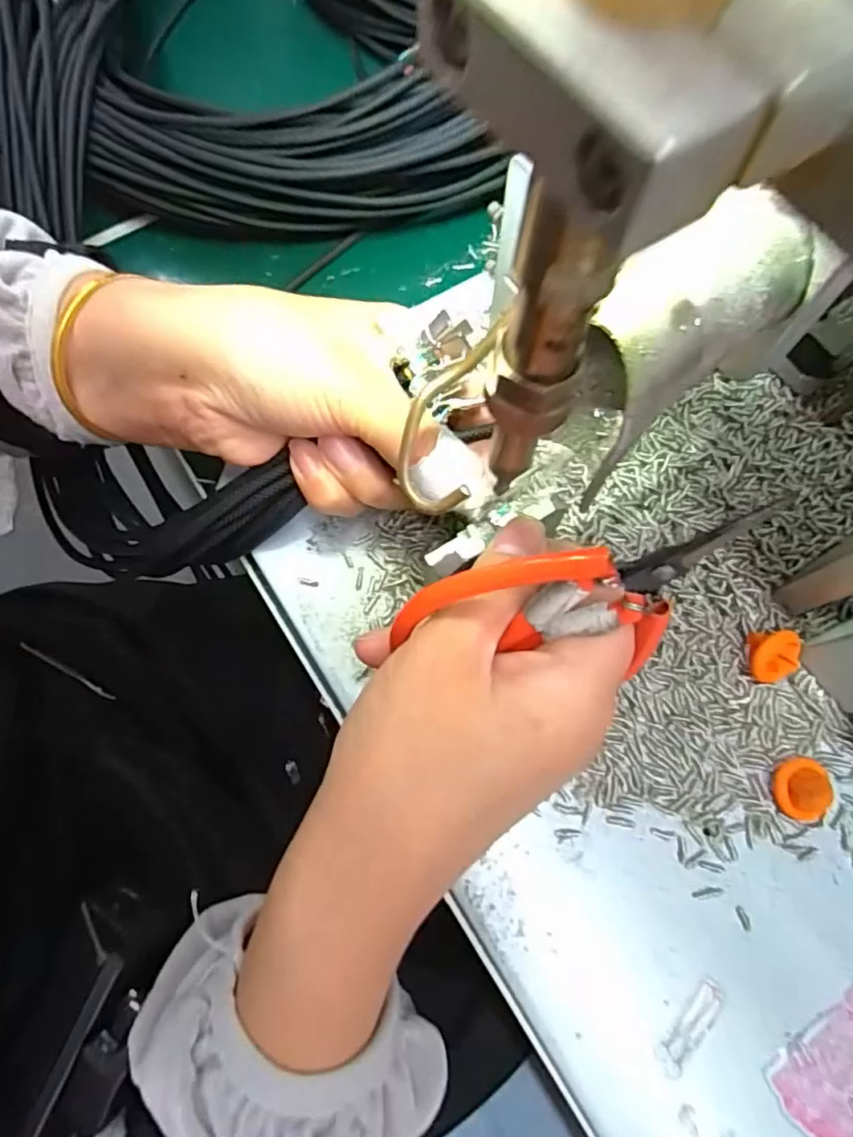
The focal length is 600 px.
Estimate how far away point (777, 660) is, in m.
0.21
